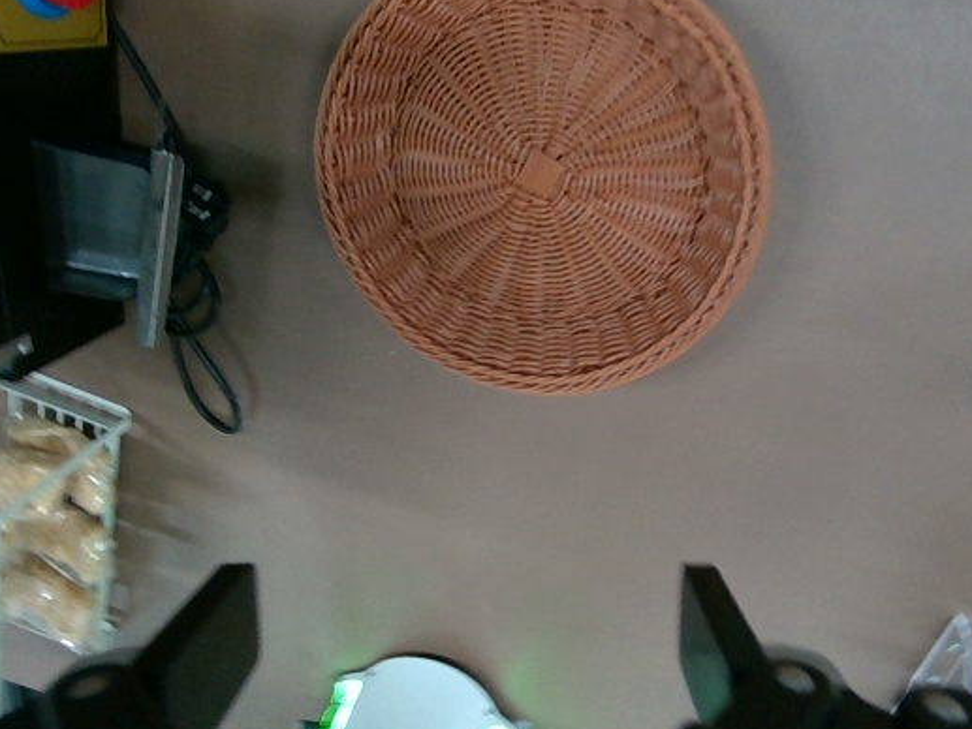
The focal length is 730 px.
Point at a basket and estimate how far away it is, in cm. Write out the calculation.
Location: (544, 151)
Endpoints: (316, 162), (769, 162)
Size in the image = 769 − 316 = 453 px
Real size ≈ 28.7 cm
Distance = focal length × real size / size in the image = 730 × 28.7 / 453 = 46.2 cm
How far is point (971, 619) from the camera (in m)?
0.582
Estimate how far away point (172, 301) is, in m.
0.604
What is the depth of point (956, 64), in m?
0.436
